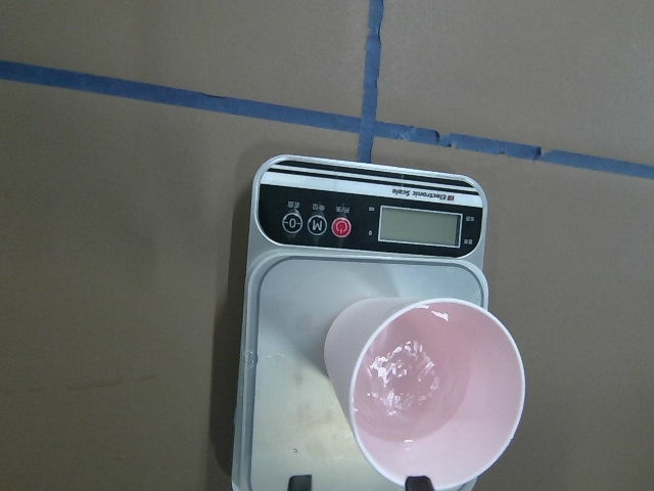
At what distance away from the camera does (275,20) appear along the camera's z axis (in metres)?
0.289

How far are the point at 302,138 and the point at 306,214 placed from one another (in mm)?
52

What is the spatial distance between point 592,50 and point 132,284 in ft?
1.152

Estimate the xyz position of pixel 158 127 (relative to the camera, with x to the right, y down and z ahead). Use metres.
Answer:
(-0.098, -0.070, 0.277)

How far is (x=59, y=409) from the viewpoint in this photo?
270 millimetres

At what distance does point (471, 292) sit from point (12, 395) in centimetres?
27.0

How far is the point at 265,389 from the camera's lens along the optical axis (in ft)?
0.855

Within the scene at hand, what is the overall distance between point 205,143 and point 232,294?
92 millimetres

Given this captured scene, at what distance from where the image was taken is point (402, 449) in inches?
9.10

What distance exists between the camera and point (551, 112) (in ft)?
1.100

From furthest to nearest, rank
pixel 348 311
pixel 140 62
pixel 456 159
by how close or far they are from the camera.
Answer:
pixel 456 159 → pixel 140 62 → pixel 348 311

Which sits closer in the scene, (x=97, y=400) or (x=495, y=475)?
(x=97, y=400)

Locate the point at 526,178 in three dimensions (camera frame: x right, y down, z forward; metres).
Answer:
(0.139, -0.049, 0.333)

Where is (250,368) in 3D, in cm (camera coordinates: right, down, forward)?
(-4.2, 6.5, 25.8)

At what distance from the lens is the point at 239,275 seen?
0.291m

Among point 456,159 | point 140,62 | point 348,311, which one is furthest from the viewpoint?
point 456,159

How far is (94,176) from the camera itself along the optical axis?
0.270 meters

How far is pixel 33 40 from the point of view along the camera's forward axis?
26.0cm

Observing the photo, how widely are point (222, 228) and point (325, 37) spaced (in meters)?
0.135

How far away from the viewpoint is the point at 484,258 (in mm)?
327

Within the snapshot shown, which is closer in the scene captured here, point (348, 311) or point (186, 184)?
point (348, 311)

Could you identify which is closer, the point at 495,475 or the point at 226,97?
the point at 226,97

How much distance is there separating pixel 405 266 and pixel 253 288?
0.289 feet
